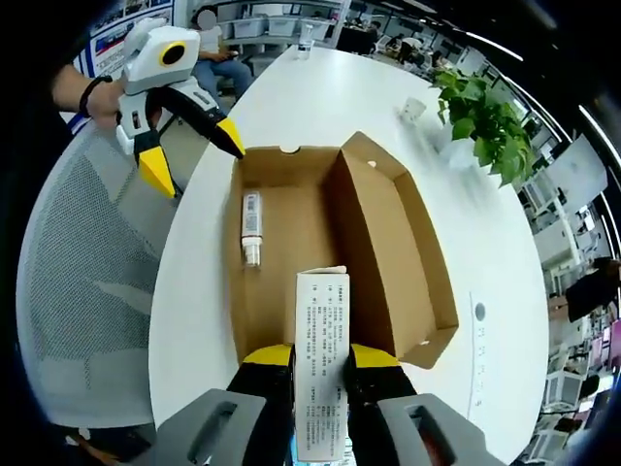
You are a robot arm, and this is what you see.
Find the real distance, not the image one, between the small white tube near (252, 228) and the small white cup near (412, 109). Report lengths in centimetres. Round it.
63 centimetres
I'm trying to figure out if point (296, 127) or the small white cup near (412, 109) is closer to the camera. Which?
Point (296, 127)
Let me know the depth of the small white tube near (252, 228). Report lengths in centimetres. Round it.
27 centimetres
Given point (362, 312) and point (405, 135), return the one farther from the camera.
Point (405, 135)
Estimate how far from the lens point (303, 347) is. Report lengths in centimetres. Round it.
9 centimetres
For this image, determine the depth of point (261, 311). Report lengths in centimetres. Round it.
25 centimetres
